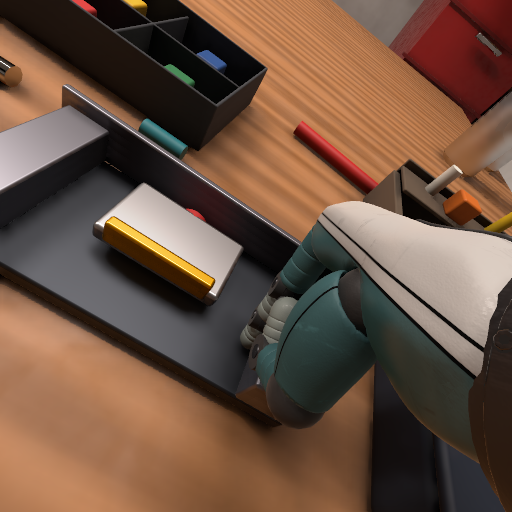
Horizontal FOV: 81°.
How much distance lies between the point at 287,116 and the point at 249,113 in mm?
79

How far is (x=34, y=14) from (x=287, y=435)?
380 mm

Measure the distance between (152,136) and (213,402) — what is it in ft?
0.700

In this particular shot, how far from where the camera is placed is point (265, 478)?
0.162 m

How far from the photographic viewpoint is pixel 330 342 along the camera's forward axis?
0.087 metres

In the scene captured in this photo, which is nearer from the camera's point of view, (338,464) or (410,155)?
(338,464)

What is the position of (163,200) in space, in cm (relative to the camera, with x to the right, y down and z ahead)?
(-6.0, -3.6, 19.3)

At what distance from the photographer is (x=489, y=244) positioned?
6.4cm

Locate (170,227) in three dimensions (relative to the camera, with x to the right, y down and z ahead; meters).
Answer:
(-0.052, -0.017, 0.184)

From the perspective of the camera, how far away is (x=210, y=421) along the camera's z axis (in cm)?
16.5

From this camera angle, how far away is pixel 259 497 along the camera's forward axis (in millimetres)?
156

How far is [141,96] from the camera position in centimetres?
27.2

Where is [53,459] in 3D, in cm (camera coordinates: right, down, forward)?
(-8.6, 8.6, 12.7)

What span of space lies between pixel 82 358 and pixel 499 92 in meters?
2.879

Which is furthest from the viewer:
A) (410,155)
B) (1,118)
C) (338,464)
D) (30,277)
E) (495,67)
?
(495,67)

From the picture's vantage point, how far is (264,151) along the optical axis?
0.354 m

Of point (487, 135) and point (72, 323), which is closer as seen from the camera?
point (72, 323)

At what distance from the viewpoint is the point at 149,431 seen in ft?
0.489

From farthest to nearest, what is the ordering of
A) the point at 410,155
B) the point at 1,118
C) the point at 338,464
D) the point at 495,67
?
the point at 495,67
the point at 410,155
the point at 1,118
the point at 338,464

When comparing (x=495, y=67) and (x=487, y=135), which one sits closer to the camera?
(x=487, y=135)

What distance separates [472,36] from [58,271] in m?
2.737

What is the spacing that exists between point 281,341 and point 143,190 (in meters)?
0.138

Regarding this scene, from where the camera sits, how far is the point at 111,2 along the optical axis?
0.986 ft
